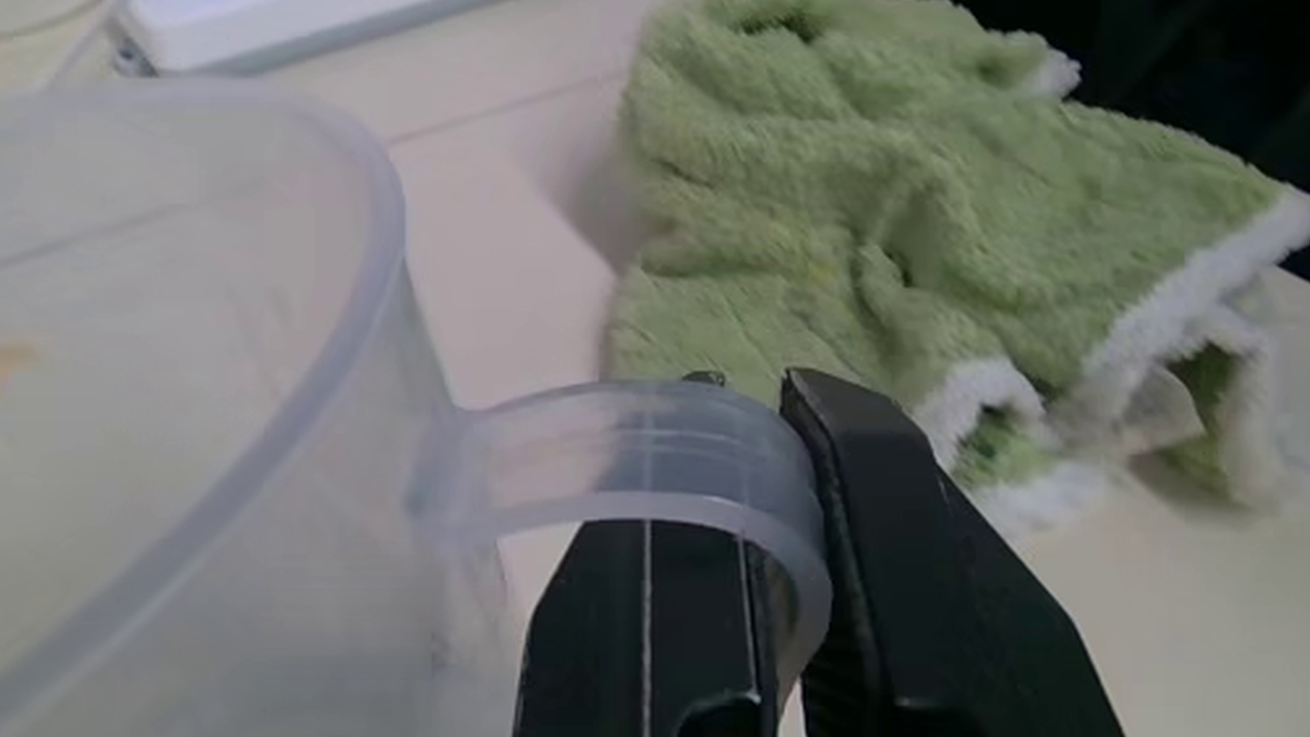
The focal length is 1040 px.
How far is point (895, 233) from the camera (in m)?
0.225
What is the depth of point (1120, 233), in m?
0.215
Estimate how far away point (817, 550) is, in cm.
6.9
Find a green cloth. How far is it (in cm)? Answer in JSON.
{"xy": [879, 212], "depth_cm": 22.7}
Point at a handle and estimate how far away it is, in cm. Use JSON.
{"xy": [503, 471], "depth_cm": 7.6}
